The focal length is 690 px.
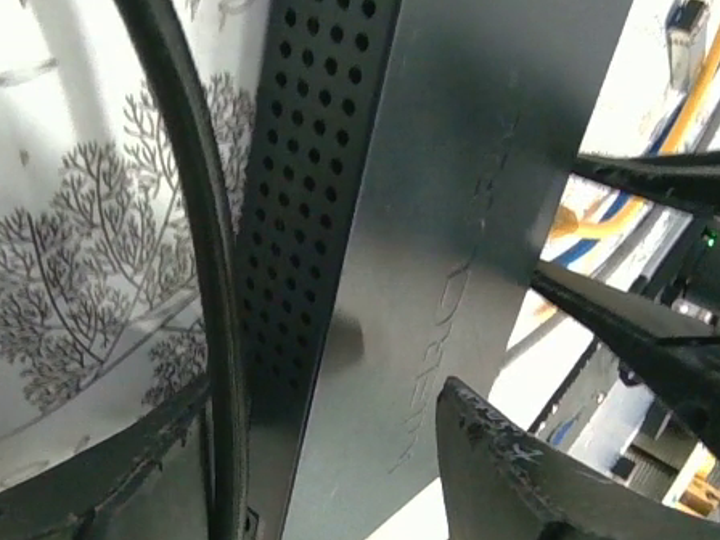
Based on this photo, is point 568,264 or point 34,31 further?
point 568,264

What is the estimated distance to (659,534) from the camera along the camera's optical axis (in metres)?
0.064

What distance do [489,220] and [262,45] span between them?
7.0 cm

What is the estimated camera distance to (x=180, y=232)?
12.3cm

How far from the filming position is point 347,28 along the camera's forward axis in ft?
0.352

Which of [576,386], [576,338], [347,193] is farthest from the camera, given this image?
[576,386]

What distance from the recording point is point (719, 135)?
468 millimetres

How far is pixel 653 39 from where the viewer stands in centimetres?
27.7

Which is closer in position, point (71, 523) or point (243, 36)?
point (71, 523)

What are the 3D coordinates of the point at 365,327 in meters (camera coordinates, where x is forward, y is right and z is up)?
(0.137, 0.001, -0.011)

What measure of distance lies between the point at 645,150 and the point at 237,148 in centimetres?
27.2

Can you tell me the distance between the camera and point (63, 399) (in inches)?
4.63

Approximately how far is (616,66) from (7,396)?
0.763ft

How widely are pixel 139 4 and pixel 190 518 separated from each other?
7.4cm

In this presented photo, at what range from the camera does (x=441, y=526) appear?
0.362 meters

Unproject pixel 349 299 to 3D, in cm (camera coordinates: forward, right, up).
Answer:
(12.7, -0.2, -0.6)

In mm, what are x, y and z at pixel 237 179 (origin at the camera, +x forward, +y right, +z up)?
(128, -23, 17)

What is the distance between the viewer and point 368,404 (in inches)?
6.08

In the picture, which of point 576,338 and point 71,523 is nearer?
point 71,523

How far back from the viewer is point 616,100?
0.904 ft

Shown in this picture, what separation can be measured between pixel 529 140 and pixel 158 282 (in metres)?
0.090

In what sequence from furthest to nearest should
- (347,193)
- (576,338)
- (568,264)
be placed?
(576,338) > (568,264) > (347,193)

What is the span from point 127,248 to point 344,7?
52mm
